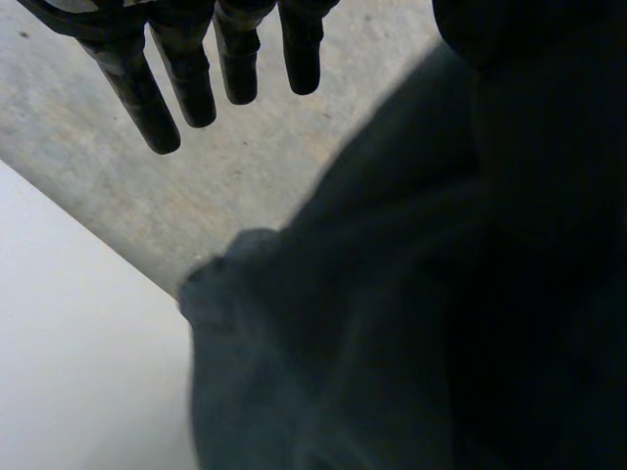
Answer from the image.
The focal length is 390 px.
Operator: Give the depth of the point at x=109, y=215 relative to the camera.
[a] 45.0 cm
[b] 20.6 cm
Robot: [a] 45.0 cm
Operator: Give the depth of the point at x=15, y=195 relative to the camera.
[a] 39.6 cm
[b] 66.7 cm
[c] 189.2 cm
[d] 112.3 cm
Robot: [a] 39.6 cm
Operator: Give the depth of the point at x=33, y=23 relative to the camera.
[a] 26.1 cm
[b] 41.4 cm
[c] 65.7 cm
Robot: [b] 41.4 cm
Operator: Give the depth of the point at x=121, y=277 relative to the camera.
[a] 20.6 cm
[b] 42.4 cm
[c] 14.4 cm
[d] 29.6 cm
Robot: [b] 42.4 cm
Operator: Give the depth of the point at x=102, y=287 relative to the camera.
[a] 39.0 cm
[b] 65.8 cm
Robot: [a] 39.0 cm
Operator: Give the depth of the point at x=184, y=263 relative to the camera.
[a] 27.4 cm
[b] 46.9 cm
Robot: [b] 46.9 cm
